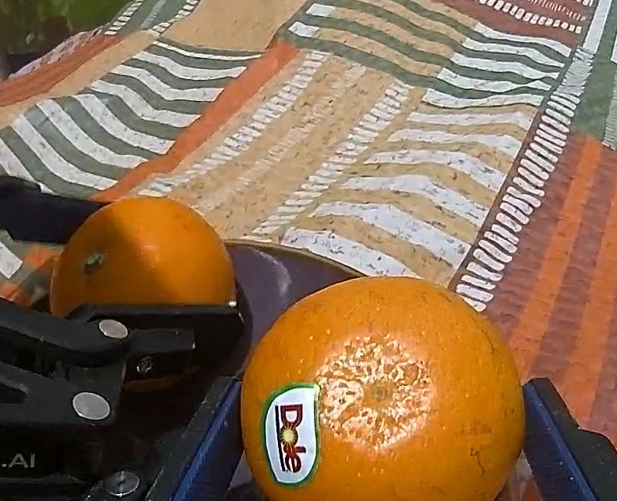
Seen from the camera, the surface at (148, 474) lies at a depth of 0.08 meters.
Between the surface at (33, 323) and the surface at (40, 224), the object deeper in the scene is the surface at (40, 224).
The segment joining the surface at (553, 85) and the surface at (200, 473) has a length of 0.29 meters.
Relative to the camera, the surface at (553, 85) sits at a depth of 0.26 meters.
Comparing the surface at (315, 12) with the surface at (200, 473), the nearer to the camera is the surface at (200, 473).
